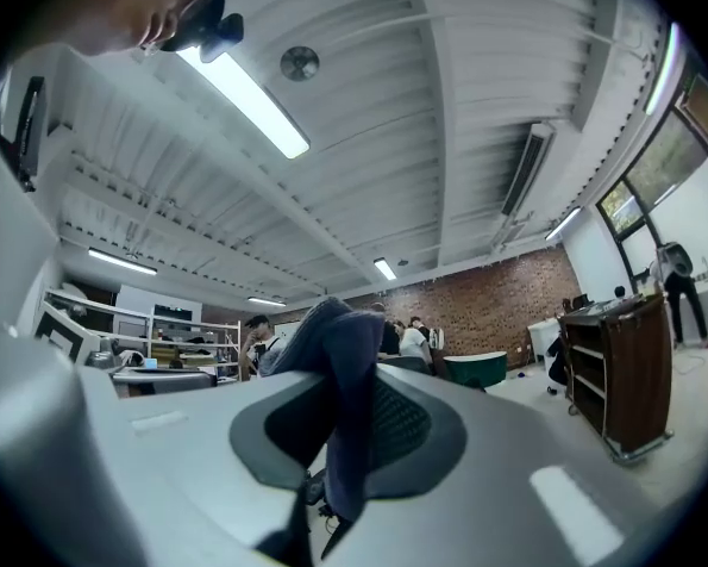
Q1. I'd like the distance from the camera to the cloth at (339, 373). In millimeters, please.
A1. Close to 92 mm.

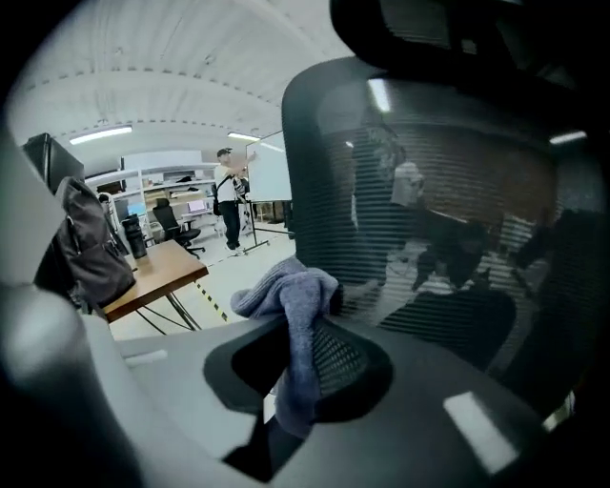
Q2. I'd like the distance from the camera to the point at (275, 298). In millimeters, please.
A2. Close to 105 mm.

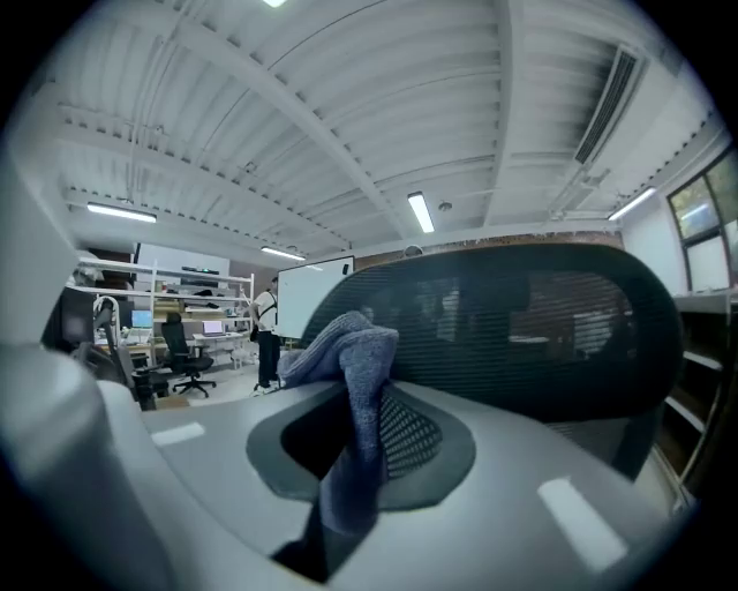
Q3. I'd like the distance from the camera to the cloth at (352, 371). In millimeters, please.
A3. Close to 89 mm.

